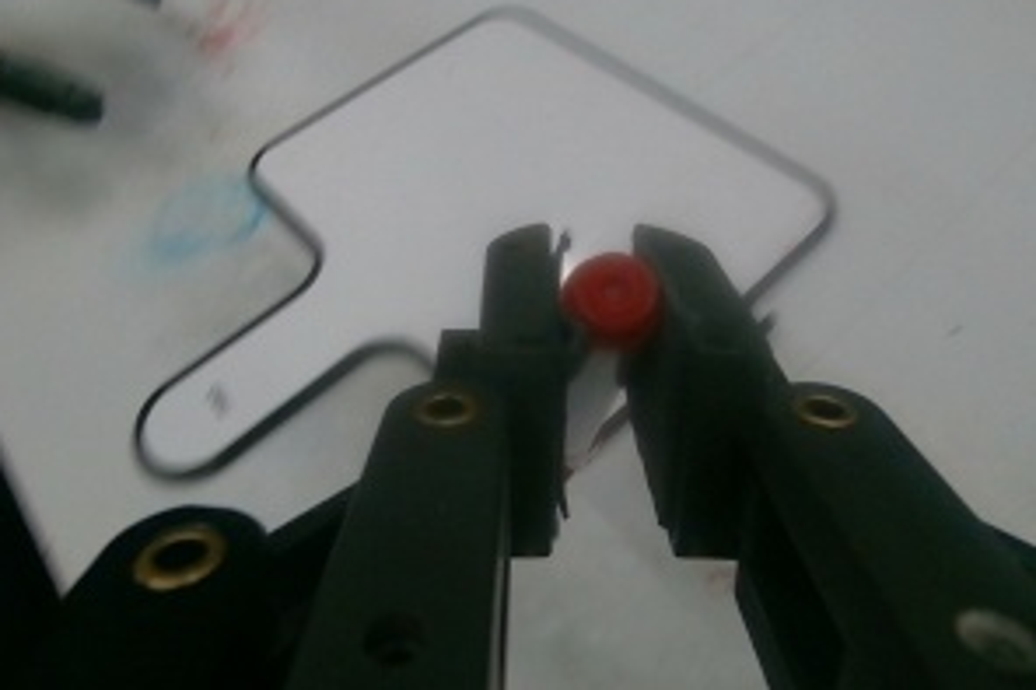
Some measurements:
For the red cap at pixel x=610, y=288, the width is 1.2 centimeters.
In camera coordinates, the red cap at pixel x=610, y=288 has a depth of 9.0 centimeters.
